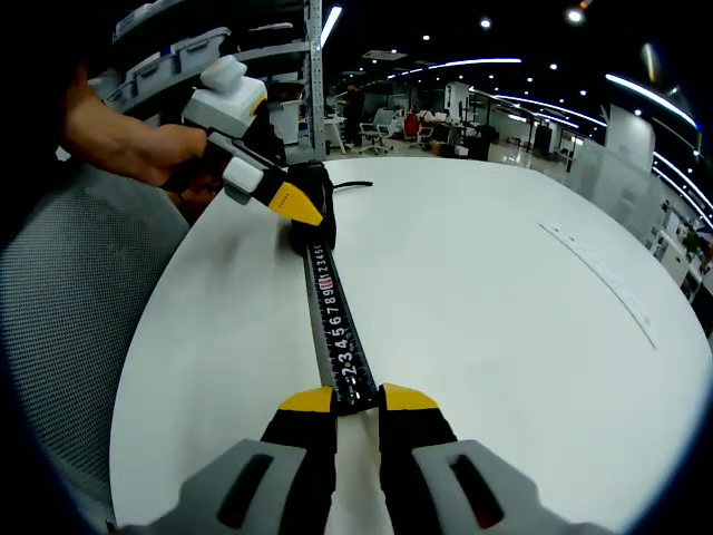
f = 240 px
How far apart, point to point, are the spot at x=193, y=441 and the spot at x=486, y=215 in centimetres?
42.9
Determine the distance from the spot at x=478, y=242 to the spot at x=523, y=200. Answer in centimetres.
27.6
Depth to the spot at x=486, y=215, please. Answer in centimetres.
32.3
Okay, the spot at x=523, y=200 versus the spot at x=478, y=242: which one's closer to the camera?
spot at x=478, y=242
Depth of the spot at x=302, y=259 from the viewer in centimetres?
23.6
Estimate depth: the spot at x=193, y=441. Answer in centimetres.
9.2
